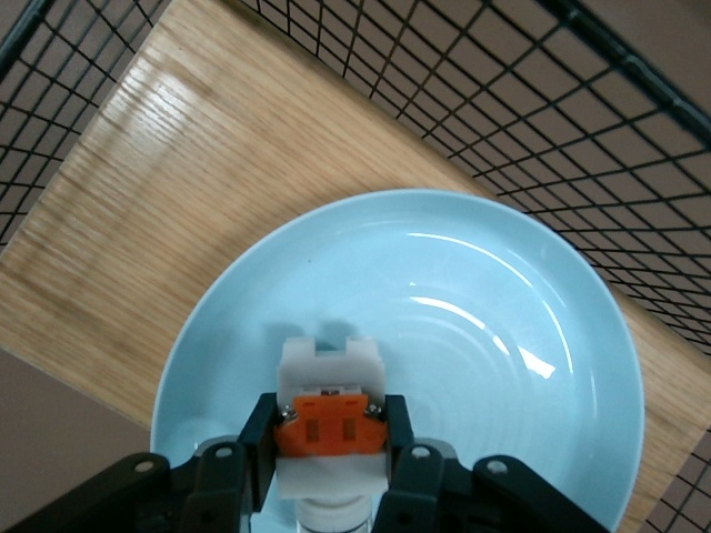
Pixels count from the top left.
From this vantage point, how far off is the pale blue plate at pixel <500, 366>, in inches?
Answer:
Close to 6.9 inches.
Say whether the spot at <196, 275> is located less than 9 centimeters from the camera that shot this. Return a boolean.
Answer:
False
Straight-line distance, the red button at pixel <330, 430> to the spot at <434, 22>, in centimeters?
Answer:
About 12.0 centimeters, straight-line.
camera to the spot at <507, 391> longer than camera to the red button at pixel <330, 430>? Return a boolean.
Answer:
True
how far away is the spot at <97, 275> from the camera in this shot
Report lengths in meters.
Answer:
The camera is 0.156 meters from the spot at <97, 275>.
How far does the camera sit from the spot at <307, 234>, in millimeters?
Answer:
It's roughly 149 millimeters from the lens.
